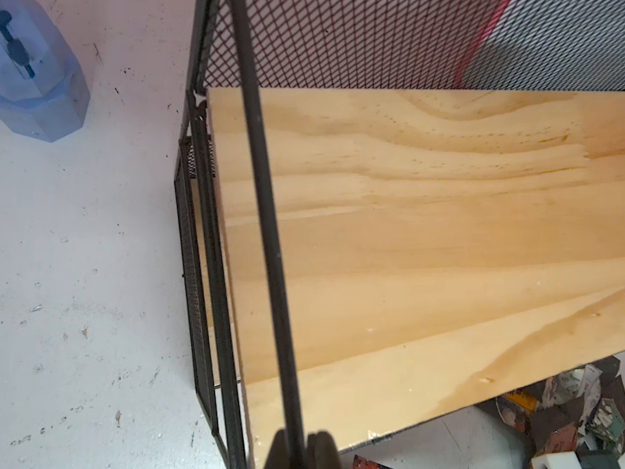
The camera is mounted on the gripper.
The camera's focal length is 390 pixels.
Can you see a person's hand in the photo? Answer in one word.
No
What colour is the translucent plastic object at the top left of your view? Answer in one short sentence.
It is light blue.
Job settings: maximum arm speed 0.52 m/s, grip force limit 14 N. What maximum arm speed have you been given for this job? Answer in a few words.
0.52 m/s
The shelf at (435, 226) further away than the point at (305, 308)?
yep
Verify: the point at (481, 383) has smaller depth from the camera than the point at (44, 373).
yep
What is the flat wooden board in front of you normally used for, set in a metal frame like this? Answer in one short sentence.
It is normally used as a shelf to put things on.
